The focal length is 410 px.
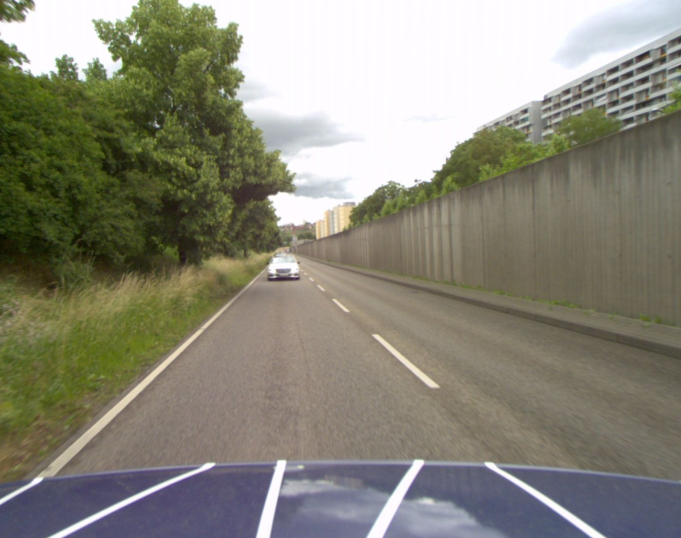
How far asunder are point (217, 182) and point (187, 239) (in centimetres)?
261

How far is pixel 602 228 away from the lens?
27.8ft

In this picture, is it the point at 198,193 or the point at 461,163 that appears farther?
the point at 461,163

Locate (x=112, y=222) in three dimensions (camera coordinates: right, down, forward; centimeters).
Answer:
(-628, -125, 1024)

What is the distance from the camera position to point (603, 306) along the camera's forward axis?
8.62 metres

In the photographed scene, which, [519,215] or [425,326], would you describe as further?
[519,215]

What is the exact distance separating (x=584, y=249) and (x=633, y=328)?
6.33 ft

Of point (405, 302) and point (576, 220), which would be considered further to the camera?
point (405, 302)

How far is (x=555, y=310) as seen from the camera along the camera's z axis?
32.3 ft

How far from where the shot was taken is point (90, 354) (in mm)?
5270

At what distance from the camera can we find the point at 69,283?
309 inches

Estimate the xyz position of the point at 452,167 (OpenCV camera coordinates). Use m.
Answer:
(17.48, -16.56, 69.26)

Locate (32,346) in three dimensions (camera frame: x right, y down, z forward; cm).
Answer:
(-377, 95, 447)

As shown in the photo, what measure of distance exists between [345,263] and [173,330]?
32.1 m

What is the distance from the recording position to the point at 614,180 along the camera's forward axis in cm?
808

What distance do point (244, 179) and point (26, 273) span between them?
802 centimetres

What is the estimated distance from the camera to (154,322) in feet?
26.9

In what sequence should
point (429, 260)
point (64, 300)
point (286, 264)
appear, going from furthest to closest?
1. point (286, 264)
2. point (429, 260)
3. point (64, 300)

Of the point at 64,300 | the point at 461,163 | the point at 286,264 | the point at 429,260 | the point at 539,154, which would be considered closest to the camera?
the point at 64,300

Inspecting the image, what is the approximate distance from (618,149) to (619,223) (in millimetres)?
1304

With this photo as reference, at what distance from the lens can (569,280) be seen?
9432 mm

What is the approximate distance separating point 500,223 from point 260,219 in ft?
68.1

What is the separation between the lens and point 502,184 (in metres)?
11.7
